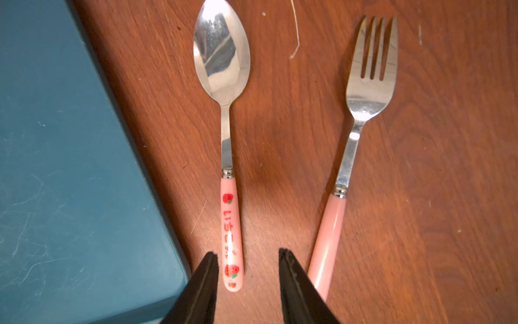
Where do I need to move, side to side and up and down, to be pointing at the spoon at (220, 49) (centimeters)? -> 1.9 to the left, 9.4 up
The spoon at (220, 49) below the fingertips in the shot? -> no
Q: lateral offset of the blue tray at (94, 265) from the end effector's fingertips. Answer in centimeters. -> 13.1 to the left
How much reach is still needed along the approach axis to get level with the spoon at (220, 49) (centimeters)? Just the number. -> 5.8
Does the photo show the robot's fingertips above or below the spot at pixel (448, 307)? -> above
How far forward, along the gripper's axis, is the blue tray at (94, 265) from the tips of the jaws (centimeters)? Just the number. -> 3.5
